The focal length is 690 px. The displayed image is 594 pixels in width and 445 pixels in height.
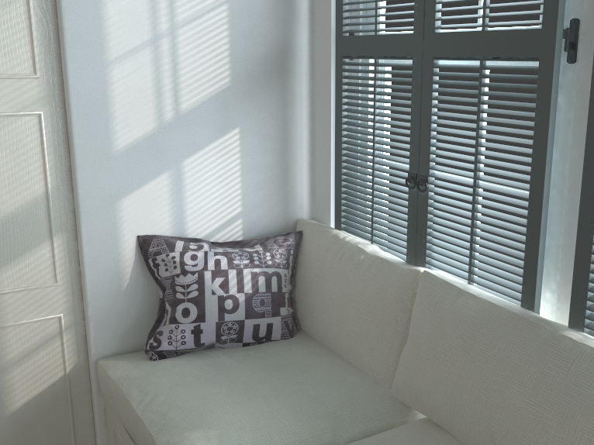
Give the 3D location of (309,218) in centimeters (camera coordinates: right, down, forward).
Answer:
(5, -1, 243)

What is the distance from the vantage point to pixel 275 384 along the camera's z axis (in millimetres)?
1873

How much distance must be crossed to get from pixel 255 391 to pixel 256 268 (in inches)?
17.5

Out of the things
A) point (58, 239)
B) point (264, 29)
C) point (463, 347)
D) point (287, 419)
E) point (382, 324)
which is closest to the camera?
point (463, 347)

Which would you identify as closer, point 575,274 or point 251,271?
point 575,274

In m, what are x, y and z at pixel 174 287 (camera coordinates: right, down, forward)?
(-0.37, 0.20, 2.10)

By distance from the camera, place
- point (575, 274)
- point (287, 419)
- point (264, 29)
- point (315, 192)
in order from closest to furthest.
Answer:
point (575, 274) < point (287, 419) < point (264, 29) < point (315, 192)

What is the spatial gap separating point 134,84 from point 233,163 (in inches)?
15.7

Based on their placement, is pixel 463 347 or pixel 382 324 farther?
pixel 382 324

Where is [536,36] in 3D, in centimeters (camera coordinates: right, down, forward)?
(51, -39, 144)

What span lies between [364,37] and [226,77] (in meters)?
0.46

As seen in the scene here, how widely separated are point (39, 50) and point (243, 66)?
1.97ft

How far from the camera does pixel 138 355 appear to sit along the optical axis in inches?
83.6

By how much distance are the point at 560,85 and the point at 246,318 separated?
44.6 inches

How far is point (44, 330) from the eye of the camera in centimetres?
210

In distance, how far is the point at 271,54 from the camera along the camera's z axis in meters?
2.23

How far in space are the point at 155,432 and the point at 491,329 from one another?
0.85 meters

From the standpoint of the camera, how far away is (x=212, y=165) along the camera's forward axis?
2.21 meters

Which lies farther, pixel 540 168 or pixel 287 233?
pixel 287 233

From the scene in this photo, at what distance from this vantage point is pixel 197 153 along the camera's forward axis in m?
2.17

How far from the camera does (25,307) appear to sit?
2055 millimetres

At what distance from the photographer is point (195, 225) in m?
2.22

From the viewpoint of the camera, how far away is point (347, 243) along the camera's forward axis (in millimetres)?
2116
